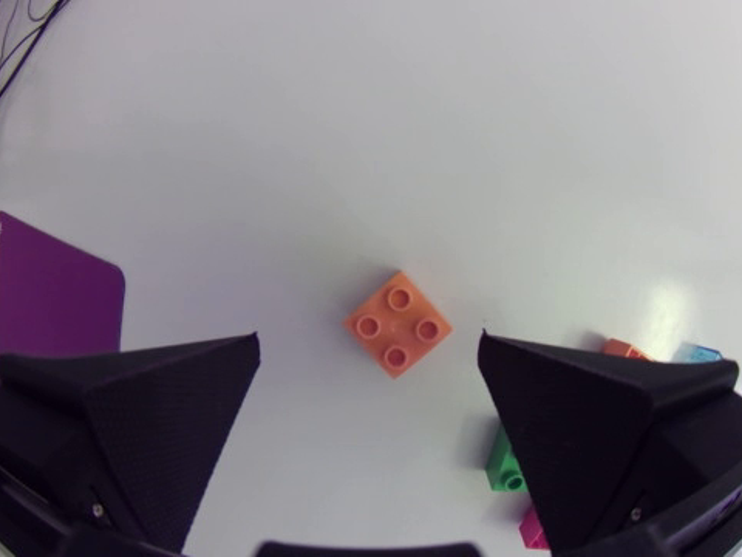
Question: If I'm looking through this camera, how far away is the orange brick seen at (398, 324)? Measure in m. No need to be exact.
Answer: The orange brick seen at (398, 324) lies at roughly 0.13 metres from the camera.

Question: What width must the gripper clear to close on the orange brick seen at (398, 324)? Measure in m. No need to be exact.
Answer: A grasp on the orange brick seen at (398, 324) requires a jaw opening of about 0.03 metres.

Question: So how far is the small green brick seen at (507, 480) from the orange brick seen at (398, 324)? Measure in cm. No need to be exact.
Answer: The straight-line distance between the small green brick seen at (507, 480) and the orange brick seen at (398, 324) is 9 centimetres.

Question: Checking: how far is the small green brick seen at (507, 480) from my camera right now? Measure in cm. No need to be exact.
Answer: The distance from the camera to the small green brick seen at (507, 480) is 12 centimetres.

